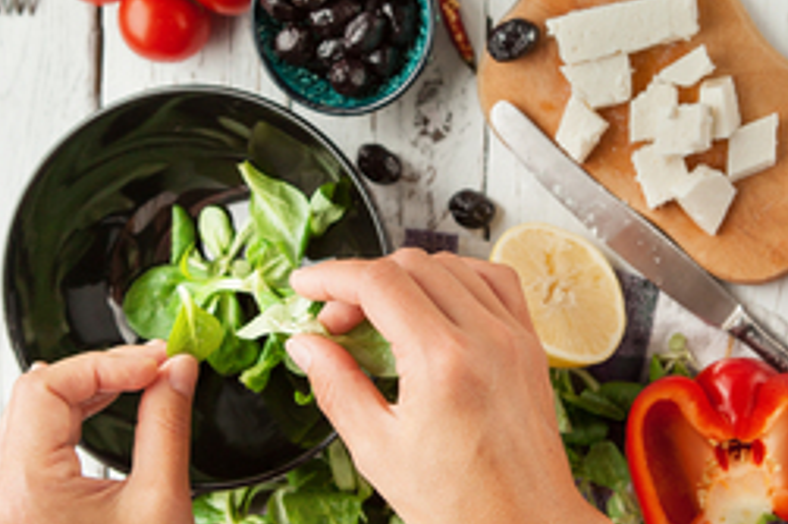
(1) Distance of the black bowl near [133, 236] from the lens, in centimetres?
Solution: 66.6 cm.
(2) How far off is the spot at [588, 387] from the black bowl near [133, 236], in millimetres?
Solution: 214 mm.
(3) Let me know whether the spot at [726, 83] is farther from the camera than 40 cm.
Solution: Yep.
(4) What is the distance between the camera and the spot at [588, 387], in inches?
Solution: 25.8 in.
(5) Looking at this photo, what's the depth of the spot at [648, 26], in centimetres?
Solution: 65.0 cm.
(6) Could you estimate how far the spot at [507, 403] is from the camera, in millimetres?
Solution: 509 mm.
